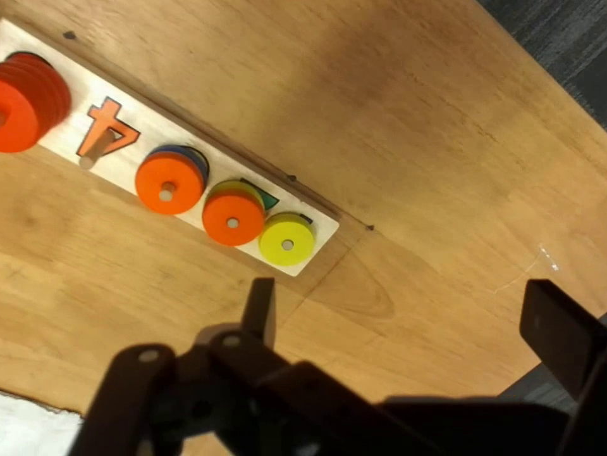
What distance separates the spot at pixel [520, 185] from the camera?
=> 12.5in.
Q: distance between the spot at pixel [193, 113] and the spot at pixel [228, 76]?
=> 1.2in.
20in: is the spot at pixel [568, 180] farther than that from the camera? Yes or no?
=> No.
Please tell me the depth of the spot at pixel [193, 113] as seen from the camera.
=> 10.8in.
Depth reading at the spot at pixel [116, 124]?
=> 10.3in.
How far does the camera sit from the spot at pixel [70, 42]?
=> 9.8in.
From where this photo was taken, how far away is the spot at pixel [30, 177]?
=> 11.2in.
Is the separation between the spot at pixel [228, 76] and the camera under 25in? Yes or no?
=> Yes.
